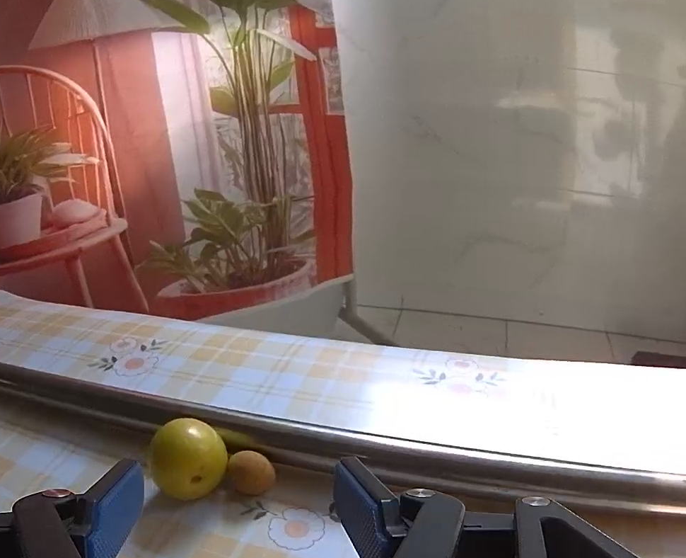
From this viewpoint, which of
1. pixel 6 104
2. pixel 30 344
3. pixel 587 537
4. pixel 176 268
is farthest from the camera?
pixel 176 268

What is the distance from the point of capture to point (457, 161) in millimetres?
1284

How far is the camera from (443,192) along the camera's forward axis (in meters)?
1.323

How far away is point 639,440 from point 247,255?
0.899 m

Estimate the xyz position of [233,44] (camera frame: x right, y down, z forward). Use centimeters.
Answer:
(-19.2, -45.8, 94.0)

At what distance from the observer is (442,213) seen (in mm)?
1343

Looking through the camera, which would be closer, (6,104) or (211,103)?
(6,104)

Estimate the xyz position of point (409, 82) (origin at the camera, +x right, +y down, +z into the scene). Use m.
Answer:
(0.176, -0.478, 1.228)

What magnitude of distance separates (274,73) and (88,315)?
67.9 cm

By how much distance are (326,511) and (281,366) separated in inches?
6.27

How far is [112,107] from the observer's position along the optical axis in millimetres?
862

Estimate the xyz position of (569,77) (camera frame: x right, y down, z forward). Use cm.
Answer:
(56.2, -48.9, 113.0)

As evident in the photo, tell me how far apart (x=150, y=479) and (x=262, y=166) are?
836 mm

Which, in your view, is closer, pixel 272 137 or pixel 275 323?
pixel 272 137

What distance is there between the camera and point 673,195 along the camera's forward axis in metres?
1.155

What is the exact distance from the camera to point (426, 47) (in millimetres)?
1186

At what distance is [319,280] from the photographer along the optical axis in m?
1.211

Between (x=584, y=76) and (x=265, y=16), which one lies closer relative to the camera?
(x=265, y=16)

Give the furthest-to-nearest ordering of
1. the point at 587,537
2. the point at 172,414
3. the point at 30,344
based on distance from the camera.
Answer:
the point at 30,344 → the point at 172,414 → the point at 587,537

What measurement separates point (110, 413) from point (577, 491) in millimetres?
307

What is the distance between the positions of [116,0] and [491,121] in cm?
87.3

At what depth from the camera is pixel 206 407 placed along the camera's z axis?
321 mm

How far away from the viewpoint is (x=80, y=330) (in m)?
0.487
